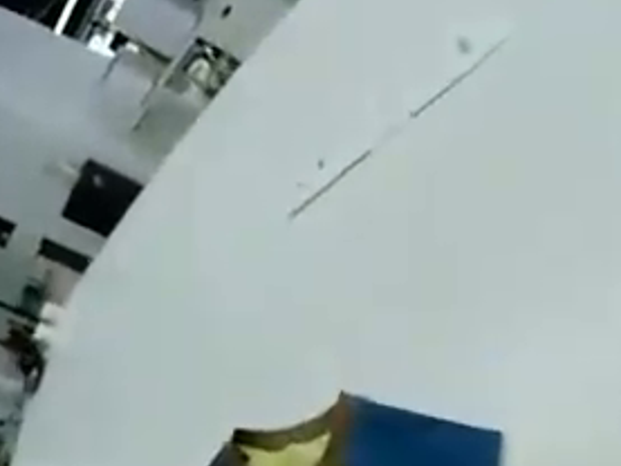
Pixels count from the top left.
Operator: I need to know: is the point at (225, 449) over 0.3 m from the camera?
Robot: Yes
